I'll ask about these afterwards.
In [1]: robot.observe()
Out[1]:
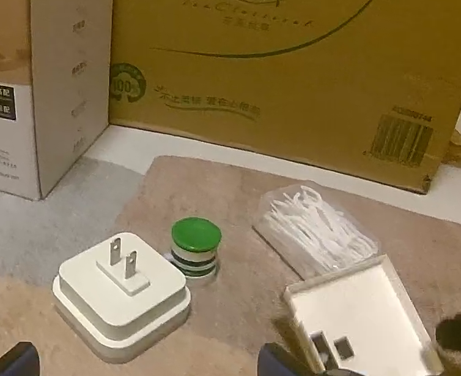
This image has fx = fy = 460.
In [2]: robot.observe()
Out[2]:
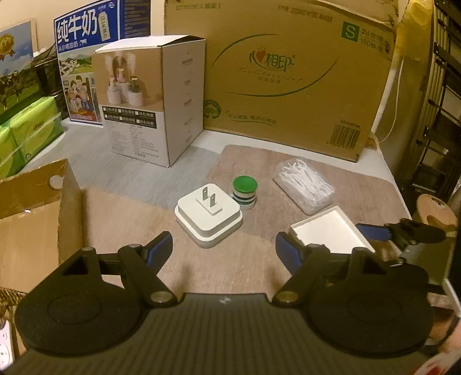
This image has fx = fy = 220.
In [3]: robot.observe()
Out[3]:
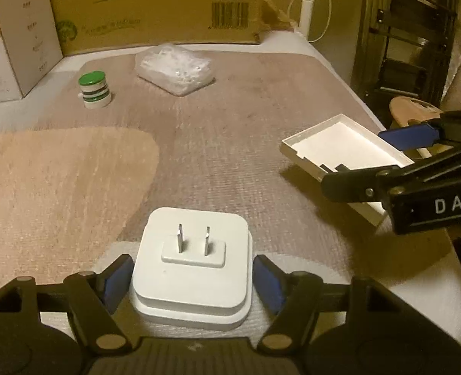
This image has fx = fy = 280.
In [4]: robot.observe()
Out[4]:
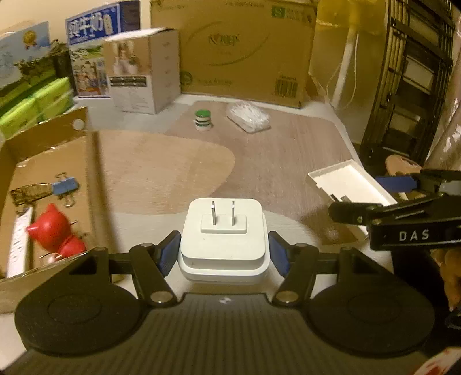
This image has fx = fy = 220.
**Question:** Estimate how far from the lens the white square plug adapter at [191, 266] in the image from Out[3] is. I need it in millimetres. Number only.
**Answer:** 126

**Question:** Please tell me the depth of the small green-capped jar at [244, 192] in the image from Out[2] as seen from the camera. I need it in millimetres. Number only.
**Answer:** 253

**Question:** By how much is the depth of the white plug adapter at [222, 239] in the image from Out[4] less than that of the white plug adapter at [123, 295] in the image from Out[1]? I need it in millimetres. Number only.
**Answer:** 98

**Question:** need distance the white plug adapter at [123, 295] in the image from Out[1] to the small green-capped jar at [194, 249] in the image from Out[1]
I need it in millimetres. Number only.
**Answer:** 54

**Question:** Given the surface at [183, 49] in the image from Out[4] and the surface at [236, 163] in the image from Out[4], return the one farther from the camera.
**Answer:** surface at [183, 49] in the image from Out[4]

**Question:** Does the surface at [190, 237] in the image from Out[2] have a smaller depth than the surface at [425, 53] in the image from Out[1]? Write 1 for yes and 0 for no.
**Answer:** 1

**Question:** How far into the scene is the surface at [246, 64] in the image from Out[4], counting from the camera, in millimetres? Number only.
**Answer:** 450

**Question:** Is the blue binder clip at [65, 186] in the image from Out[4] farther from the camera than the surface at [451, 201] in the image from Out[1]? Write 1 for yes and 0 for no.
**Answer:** 0

